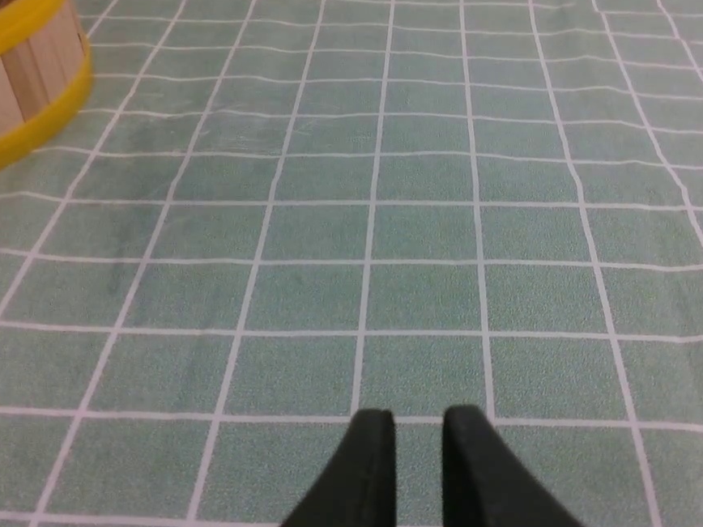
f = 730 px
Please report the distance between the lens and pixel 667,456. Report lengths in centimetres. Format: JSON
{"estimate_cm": 22.0}
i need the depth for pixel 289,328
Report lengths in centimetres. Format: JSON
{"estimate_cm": 26.0}
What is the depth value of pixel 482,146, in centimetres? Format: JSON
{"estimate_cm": 34.0}
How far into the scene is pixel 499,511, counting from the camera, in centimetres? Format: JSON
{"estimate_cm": 8.1}
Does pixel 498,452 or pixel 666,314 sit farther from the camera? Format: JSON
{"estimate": "pixel 666,314"}
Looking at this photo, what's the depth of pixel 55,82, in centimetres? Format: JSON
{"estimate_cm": 34.7}
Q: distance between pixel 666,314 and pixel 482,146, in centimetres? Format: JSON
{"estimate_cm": 11.9}
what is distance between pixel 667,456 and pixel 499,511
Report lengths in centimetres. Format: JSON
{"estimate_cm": 16.3}
